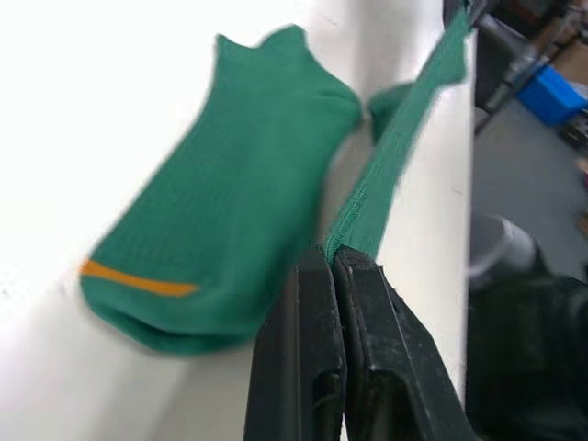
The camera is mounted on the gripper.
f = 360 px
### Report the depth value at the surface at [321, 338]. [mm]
60 mm

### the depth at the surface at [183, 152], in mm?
174 mm

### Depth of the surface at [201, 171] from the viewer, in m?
0.170 m

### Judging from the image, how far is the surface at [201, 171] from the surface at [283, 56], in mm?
121 mm

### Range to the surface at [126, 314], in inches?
4.9 in

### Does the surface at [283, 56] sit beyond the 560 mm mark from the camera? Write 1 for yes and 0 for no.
0

